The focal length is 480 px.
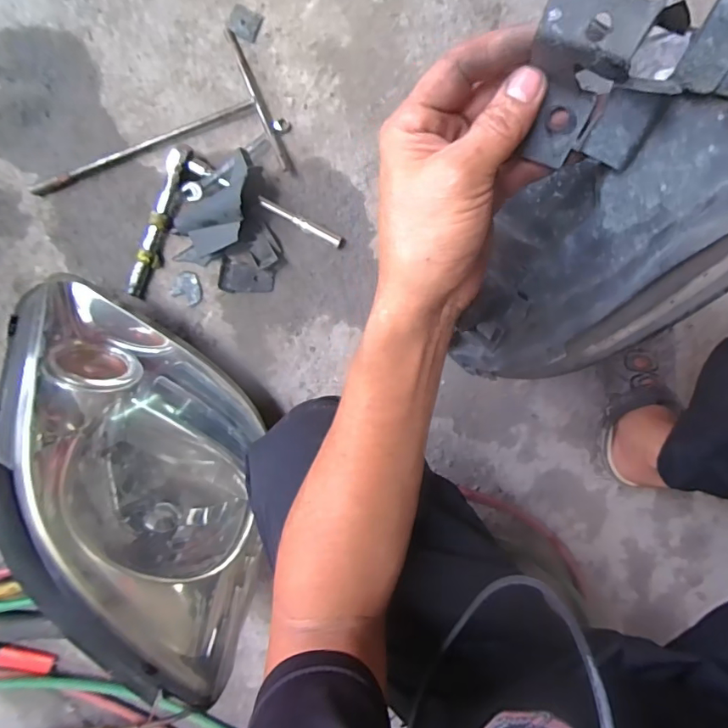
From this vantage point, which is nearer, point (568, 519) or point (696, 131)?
point (696, 131)

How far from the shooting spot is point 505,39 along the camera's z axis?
0.212 meters

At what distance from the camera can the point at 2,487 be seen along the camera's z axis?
1.408 feet

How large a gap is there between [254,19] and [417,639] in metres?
0.695

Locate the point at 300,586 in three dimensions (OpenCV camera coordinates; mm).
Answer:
(-40, 143, 311)

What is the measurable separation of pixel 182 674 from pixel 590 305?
51.3 cm

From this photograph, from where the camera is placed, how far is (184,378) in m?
0.586

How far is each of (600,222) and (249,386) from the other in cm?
48.2

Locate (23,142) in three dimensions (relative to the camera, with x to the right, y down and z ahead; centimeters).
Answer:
(-40.7, -26.6, 59.5)

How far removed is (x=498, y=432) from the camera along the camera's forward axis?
0.653 m

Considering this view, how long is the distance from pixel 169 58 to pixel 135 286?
0.279m

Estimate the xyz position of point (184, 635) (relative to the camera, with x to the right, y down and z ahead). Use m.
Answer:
(-0.183, 0.279, 0.506)

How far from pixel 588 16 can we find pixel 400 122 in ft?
0.292

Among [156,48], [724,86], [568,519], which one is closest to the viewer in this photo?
[724,86]

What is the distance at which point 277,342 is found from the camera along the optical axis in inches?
24.54

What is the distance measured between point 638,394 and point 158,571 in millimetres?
603

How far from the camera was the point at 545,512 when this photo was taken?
662 mm

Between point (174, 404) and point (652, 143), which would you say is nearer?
point (652, 143)

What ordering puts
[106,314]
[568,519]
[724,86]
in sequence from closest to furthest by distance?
[724,86]
[106,314]
[568,519]

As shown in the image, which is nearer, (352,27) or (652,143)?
(652,143)

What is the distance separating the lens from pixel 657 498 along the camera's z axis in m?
0.663

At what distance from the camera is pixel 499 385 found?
646 mm

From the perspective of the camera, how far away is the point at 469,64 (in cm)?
21.8
